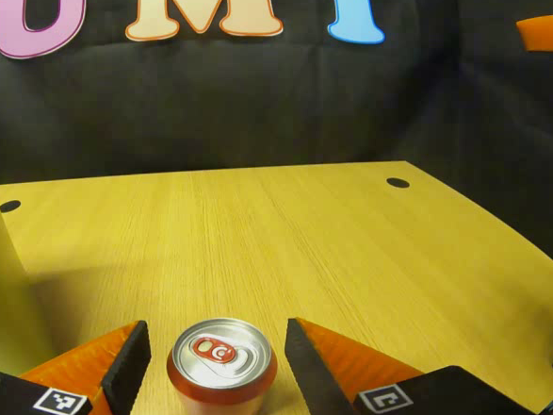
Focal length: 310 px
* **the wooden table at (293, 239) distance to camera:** 425 millimetres
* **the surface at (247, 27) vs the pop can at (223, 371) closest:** The pop can at (223, 371)
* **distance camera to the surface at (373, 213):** 513 millimetres
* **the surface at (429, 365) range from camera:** 238 millimetres
